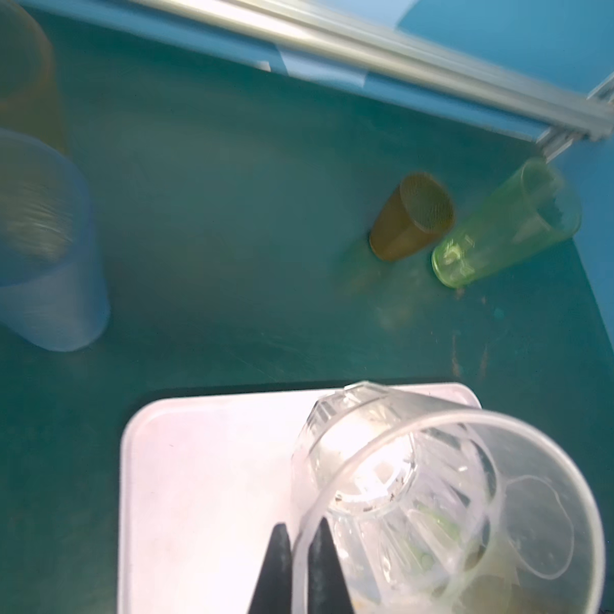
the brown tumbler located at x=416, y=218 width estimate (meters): 0.06
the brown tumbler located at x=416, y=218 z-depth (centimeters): 38
